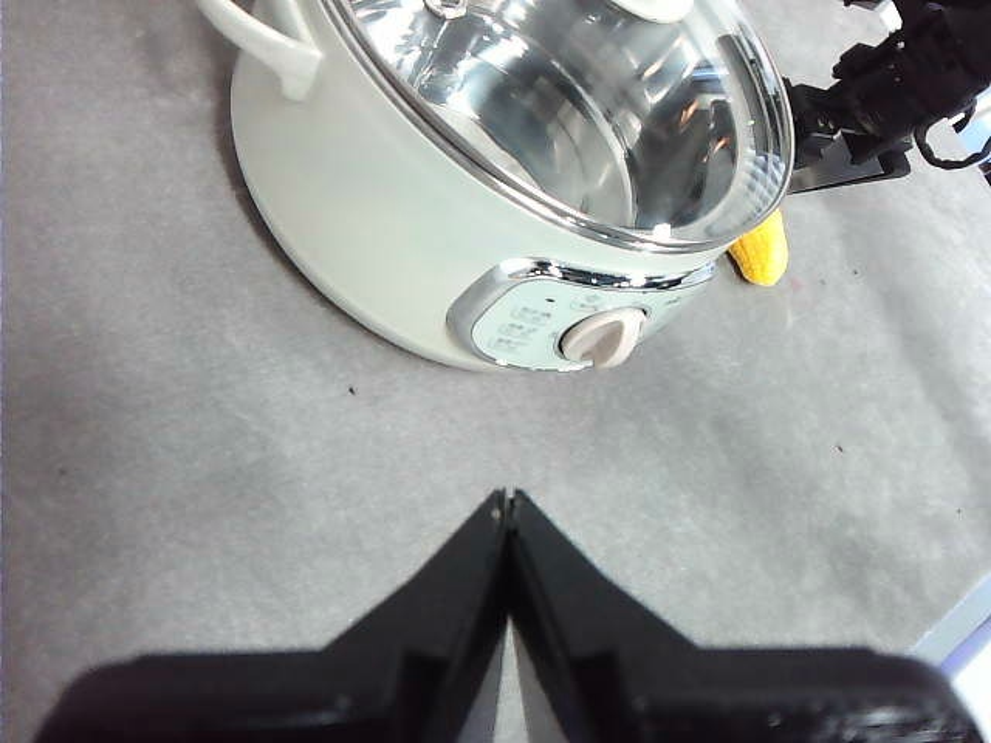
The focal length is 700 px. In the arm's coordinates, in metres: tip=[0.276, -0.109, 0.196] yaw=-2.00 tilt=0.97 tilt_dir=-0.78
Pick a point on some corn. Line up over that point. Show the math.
Corn: pixel (759, 251)
Spot straight below the gripper: (295, 658)
Offset right in the picture ≈ 0.284 m
Offset up in the picture ≈ 0.287 m
Picture right, in the arm's axes = (cos(yaw), sin(yaw)) = (cos(-2.00), sin(-2.00)) = (-0.416, -0.909)
Picture up, in the arm's axes = (-sin(yaw), cos(yaw)) = (0.909, -0.416)
Move = offset right × picture right + offset up × picture up = 0.284 × (-0.416, -0.909) + 0.287 × (0.909, -0.416) = (0.143, -0.378) m
Target = tip + move = (0.276, -0.109) + (0.143, -0.378) = (0.419, -0.487) m
Length of the move = √(0.143² + (-0.378)²) = 0.404 m
Already lined up (within 0.02 m)? 0.404 ≥ 0.02, so no
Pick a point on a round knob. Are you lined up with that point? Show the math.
Round knob: pixel (604, 339)
Spot straight below the gripper: (295, 658)
Offset right in the picture ≈ 0.095 m
Offset up in the picture ≈ 0.122 m
Picture right, in the arm's axes = (cos(yaw), sin(yaw)) = (cos(-2.00), sin(-2.00)) = (-0.416, -0.909)
Picture up, in the arm's axes = (-sin(yaw), cos(yaw)) = (0.909, -0.416)
Move = offset right × picture right + offset up × picture up = 0.095 × (-0.416, -0.909) + 0.122 × (0.909, -0.416) = (0.071, -0.137) m
Target = tip + move = (0.276, -0.109) + (0.071, -0.137) = (0.347, -0.246) m
Length of the move = √(0.071² + (-0.137)²) = 0.154 m
Lined up (within 0.02 m)? 0.154 ≥ 0.02, so no
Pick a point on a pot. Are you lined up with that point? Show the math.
Pot: pixel (511, 181)
Spot straight below the gripper: (295, 658)
Offset right in the picture ≈ 0.024 m
Offset up in the picture ≈ 0.137 m
Picture right, in the arm's axes = (cos(yaw), sin(yaw)) = (cos(-2.00), sin(-2.00)) = (-0.416, -0.909)
Picture up, in the arm's axes = (-sin(yaw), cos(yaw)) = (0.909, -0.416)
Move = offset right × picture right + offset up × picture up = 0.024 × (-0.416, -0.909) + 0.137 × (0.909, -0.416) = (0.115, -0.079) m
Target = tip + move = (0.276, -0.109) + (0.115, -0.079) = (0.391, -0.188) m
Length of the move = √(0.115² + (-0.079)²) = 0.140 m
Lined up (within 0.02 m)? 0.140 ≥ 0.02, so no
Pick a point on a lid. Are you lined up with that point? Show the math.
Lid: pixel (630, 119)
Spot straight below the gripper: (295, 658)
Offset right in the picture ≈ 0.132 m
Offset up in the picture ≈ 0.287 m
Picture right, in the arm's axes = (cos(yaw), sin(yaw)) = (cos(-2.00), sin(-2.00)) = (-0.416, -0.909)
Picture up, in the arm's axes = (-sin(yaw), cos(yaw)) = (0.909, -0.416)
Move = offset right × picture right + offset up × picture up = 0.132 × (-0.416, -0.909) + 0.287 × (0.909, -0.416) = (0.206, -0.239) m
Target = tip + move = (0.276, -0.109) + (0.206, -0.239) = (0.482, -0.348) m
Length of the move = √(0.206² + (-0.239)²) = 0.316 m
Lined up (within 0.02 m)? 0.316 ≥ 0.02, so no
